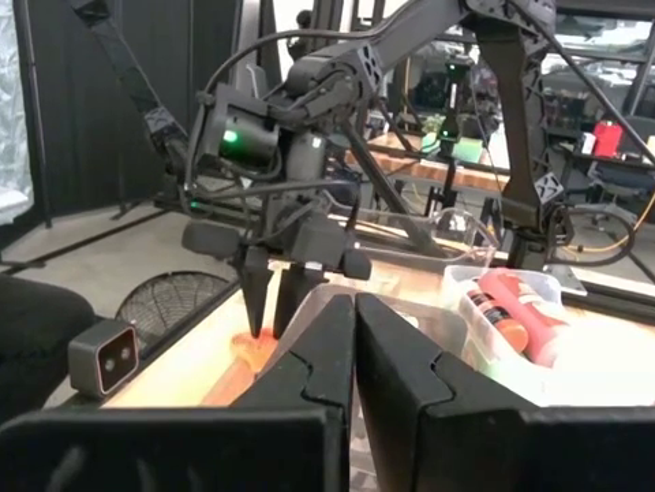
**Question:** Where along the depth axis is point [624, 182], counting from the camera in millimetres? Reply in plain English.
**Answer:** 3582mm from the camera.

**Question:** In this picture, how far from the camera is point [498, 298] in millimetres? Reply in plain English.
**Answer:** It's 442mm away.

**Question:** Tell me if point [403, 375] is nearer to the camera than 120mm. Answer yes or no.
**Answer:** Yes

